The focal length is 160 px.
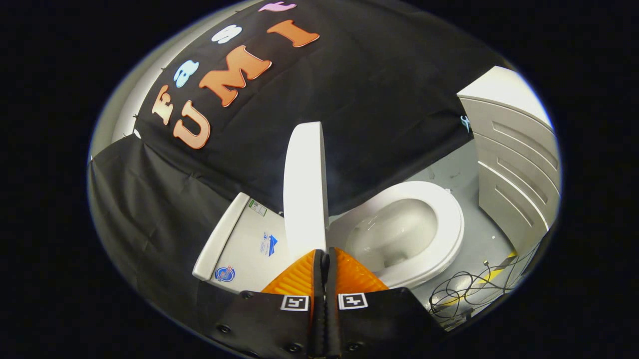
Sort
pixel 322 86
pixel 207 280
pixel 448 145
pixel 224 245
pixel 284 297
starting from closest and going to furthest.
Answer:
1. pixel 284 297
2. pixel 207 280
3. pixel 224 245
4. pixel 322 86
5. pixel 448 145

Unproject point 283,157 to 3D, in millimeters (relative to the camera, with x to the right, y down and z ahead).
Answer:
(-262, -214, 1020)

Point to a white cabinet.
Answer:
[519, 164]

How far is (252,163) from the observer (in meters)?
1.041

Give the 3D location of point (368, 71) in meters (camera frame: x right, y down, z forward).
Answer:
(0.249, -0.733, 0.668)

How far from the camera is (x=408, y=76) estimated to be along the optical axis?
656mm

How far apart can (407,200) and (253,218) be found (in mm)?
471

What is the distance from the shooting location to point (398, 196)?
1.518ft

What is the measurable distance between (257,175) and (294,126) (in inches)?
19.42

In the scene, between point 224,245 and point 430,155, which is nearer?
point 224,245

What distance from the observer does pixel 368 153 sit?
103.5cm

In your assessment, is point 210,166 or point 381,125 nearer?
point 381,125

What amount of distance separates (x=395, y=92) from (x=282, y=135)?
74.8 centimetres

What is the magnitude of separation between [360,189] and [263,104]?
0.965 metres

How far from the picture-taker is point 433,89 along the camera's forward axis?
686 millimetres

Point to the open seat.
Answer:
(452,227)

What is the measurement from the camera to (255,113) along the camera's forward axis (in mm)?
806

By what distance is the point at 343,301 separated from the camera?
0.062m

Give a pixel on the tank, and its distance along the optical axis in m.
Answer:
[239,245], 0.358 m

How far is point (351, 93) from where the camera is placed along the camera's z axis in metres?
0.764
